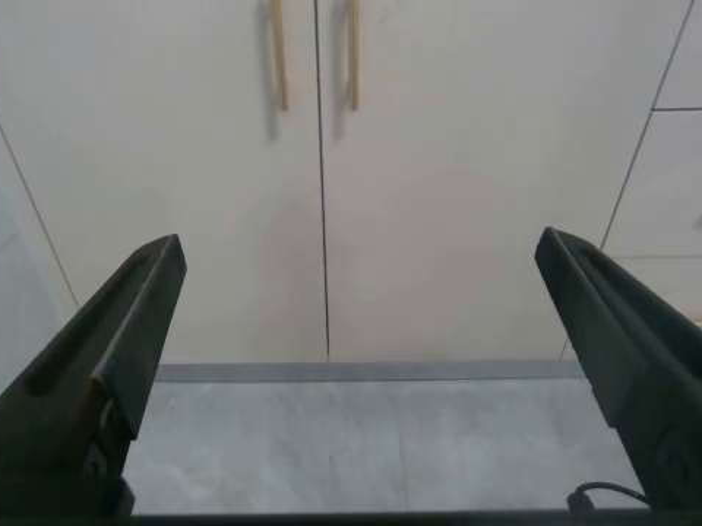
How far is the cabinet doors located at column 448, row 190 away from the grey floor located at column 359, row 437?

The distance is about 19.2 inches.

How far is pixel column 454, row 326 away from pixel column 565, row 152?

The distance is about 13.0 inches.

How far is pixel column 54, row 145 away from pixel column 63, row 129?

The distance is about 1.1 inches.

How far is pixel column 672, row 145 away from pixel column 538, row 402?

The distance is about 20.4 inches.

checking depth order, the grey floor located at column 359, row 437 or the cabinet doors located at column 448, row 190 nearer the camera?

Looks like the cabinet doors.

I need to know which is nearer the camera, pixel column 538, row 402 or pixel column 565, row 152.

The closer one is pixel column 565, row 152.

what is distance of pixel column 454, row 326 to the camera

The camera is 32.1 inches from pixel column 454, row 326.

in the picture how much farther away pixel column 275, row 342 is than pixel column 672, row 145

The gap is 7.6 inches.

